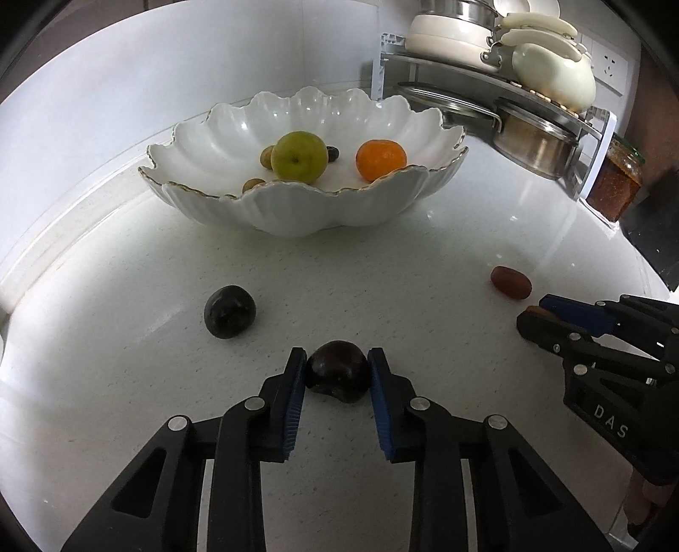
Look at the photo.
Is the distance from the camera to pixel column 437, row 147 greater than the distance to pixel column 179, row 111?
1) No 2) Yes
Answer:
1
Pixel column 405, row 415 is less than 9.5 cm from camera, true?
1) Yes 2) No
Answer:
1
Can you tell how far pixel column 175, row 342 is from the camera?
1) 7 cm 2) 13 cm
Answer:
2
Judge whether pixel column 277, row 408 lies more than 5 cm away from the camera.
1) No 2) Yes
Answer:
2
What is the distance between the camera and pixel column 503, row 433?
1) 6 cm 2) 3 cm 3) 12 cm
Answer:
1
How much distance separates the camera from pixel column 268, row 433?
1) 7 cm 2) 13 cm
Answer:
1
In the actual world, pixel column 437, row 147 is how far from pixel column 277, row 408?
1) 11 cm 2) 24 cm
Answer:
2
